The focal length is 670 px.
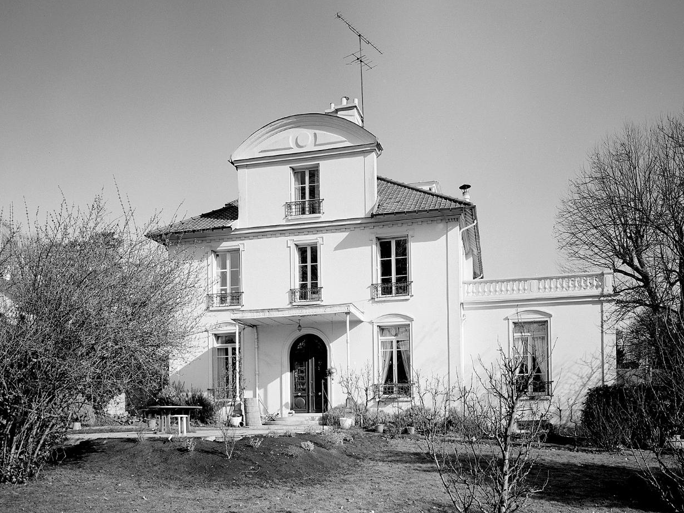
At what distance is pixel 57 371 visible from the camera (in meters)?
9.06

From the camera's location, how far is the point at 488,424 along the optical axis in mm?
16262

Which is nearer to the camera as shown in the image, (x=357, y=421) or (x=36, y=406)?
(x=36, y=406)

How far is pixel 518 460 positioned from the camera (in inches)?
256

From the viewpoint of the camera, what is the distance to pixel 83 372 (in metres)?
9.07

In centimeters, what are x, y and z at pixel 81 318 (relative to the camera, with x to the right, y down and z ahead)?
(-356, 85, 918)

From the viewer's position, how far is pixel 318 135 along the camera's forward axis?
2173cm

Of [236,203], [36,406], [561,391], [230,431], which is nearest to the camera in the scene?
[36,406]

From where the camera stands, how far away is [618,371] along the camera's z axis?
62.9ft

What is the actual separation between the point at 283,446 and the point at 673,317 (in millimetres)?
6749

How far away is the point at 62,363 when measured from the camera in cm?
903

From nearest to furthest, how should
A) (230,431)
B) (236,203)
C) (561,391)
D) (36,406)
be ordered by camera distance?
(36,406), (230,431), (561,391), (236,203)

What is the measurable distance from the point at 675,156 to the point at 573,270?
17.3 ft

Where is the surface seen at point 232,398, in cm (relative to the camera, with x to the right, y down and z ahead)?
(-338, 438, 2071)

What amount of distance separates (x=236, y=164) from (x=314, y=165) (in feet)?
8.91

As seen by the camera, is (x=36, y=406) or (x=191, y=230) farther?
(x=191, y=230)

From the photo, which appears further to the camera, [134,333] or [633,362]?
[633,362]

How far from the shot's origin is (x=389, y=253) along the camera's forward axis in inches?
826

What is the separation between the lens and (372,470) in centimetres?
1195

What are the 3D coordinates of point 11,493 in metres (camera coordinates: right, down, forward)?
(-4.23, 3.03, 8.63)

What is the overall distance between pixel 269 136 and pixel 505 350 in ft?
33.3

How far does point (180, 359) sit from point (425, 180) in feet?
35.4

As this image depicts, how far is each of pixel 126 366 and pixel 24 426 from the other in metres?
1.55
